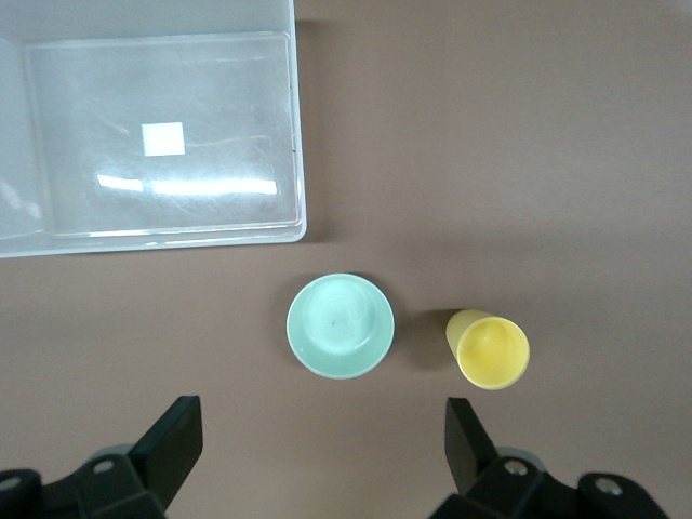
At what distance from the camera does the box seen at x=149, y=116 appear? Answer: 47 cm.
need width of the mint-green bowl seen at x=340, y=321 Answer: 12 cm.
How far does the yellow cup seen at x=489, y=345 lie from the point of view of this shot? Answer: 48 cm.
